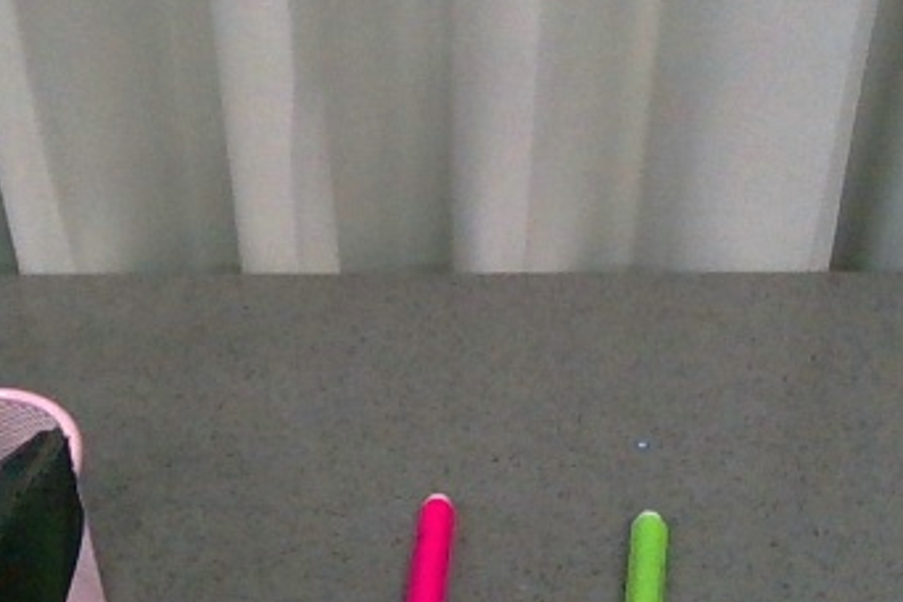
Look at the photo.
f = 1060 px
Which side of the pink pen near [426, 587], right or left as the camera sees it, would you poke so that it slides farther from the green pen near [645, 590]?
A. left
B. right
B. right
Suppose the robot is aiming for the pink pen near [426, 587] but is positioned above the green pen near [645, 590] by mistake. To fix this, should it move right or left?
A. right
B. left
B. left
